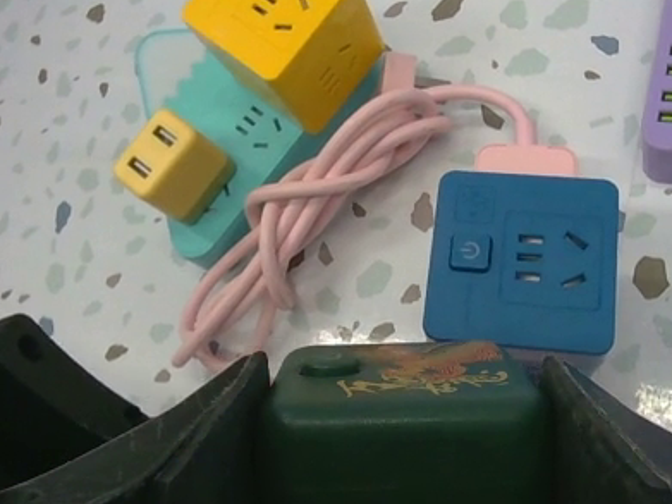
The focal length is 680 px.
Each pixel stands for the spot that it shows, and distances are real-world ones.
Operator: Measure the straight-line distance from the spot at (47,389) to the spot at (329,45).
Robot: Straight line: 19.0 centimetres.
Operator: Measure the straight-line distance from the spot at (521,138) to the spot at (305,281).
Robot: Straight line: 12.9 centimetres.
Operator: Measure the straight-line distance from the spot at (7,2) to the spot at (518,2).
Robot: Straight line: 41.3 centimetres.
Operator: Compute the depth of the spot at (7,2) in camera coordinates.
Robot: Around 56.5 centimetres.
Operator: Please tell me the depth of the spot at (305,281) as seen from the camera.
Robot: Looks like 35.0 centimetres.
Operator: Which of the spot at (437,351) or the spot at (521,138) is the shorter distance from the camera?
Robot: The spot at (437,351), I think.
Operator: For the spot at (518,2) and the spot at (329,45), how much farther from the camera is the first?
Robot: The gap is 5.0 centimetres.
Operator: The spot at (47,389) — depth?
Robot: The spot at (47,389) sits about 17.6 centimetres away.
